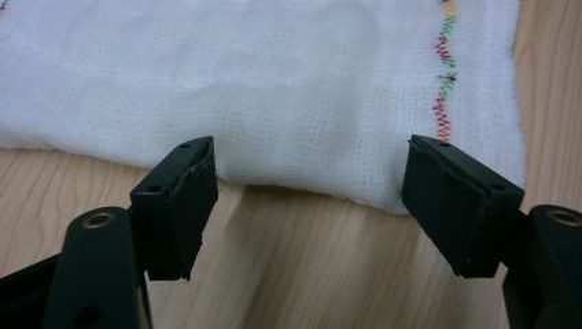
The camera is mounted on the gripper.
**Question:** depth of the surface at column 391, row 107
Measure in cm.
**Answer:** 10 cm

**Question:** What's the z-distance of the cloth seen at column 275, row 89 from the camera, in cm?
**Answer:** 10 cm

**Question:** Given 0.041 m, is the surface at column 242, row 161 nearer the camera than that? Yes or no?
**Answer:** no

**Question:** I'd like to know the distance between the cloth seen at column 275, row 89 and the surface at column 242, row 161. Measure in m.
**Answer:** 0.03 m

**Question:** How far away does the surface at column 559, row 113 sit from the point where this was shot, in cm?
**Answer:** 12 cm

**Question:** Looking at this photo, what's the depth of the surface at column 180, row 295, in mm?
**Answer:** 105 mm

